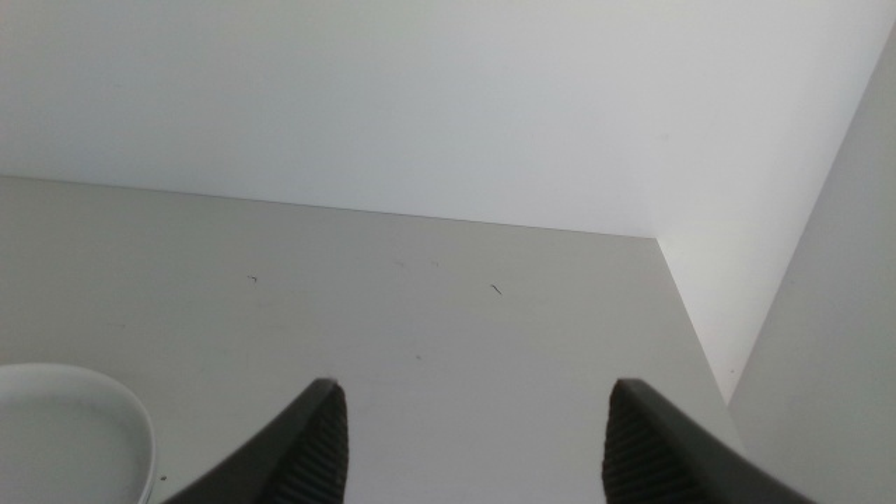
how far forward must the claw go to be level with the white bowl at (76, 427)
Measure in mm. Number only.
229

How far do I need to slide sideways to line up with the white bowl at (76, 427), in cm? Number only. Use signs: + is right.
-23.7

